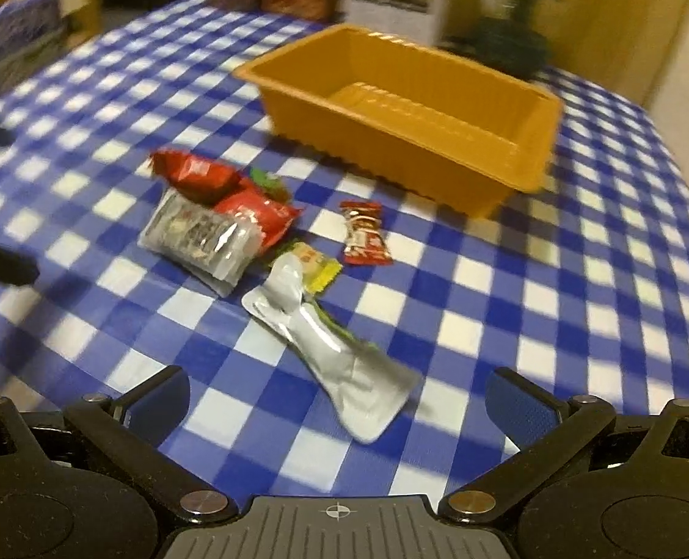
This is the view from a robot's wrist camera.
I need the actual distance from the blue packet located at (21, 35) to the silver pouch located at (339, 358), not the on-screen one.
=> The blue packet located at (21, 35) and the silver pouch located at (339, 358) sit about 99.5 cm from each other.
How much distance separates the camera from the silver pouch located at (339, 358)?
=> The distance between the lens and the silver pouch located at (339, 358) is 23.8 cm.
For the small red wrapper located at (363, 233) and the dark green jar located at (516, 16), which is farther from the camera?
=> Checking the small red wrapper located at (363, 233) against the dark green jar located at (516, 16), the farther from the camera turns out to be the dark green jar.
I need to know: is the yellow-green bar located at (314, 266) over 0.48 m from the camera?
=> No
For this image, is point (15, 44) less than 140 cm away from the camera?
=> Yes
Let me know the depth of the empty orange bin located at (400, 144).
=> The camera is separated from the empty orange bin located at (400, 144) by 33.3 cm.
